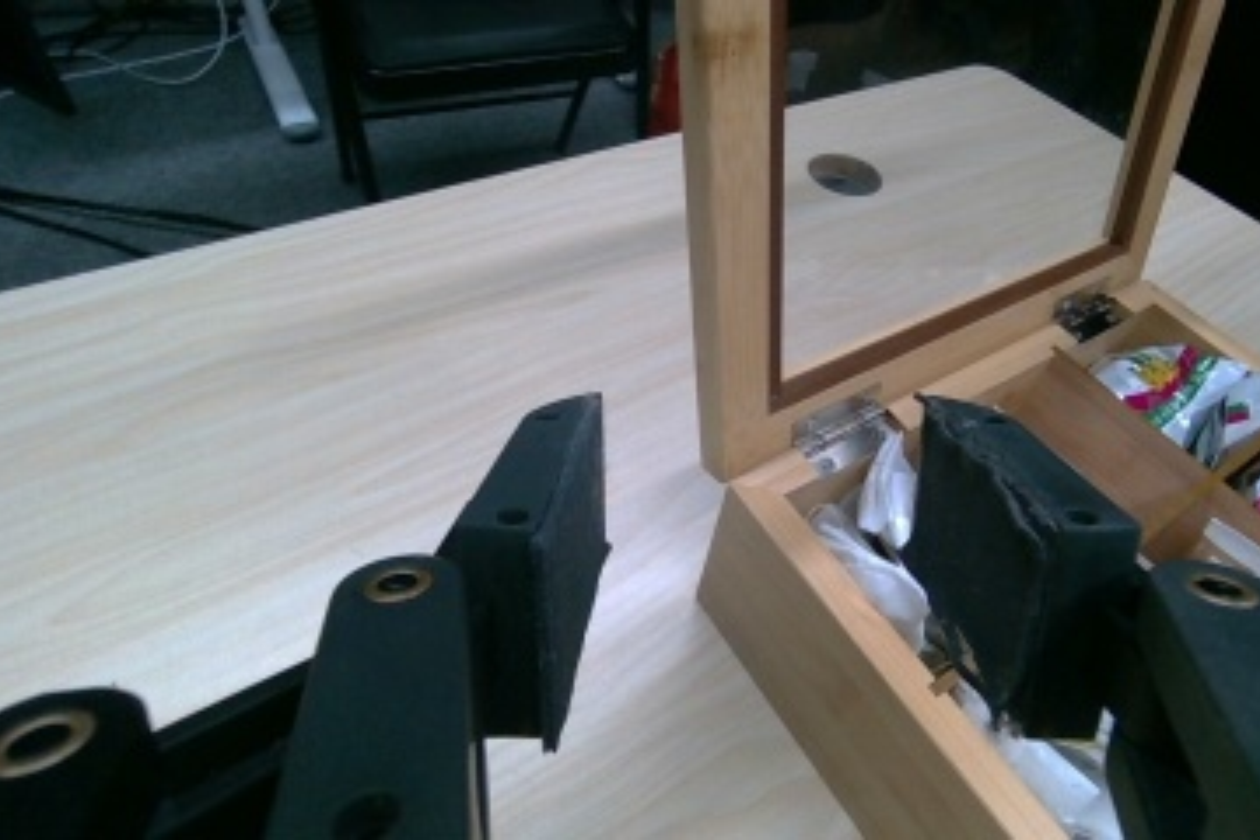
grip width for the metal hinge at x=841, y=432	0.018 m
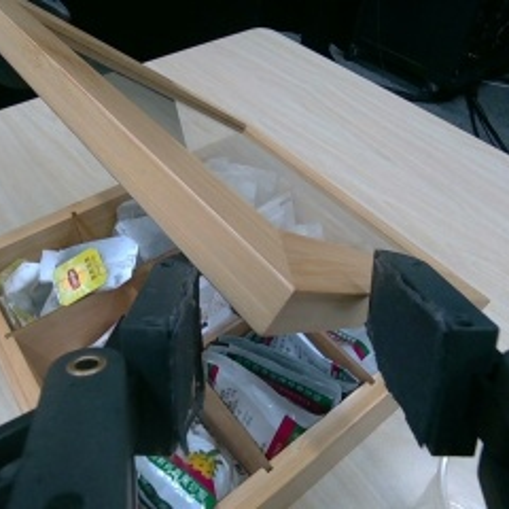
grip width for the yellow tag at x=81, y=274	0.030 m
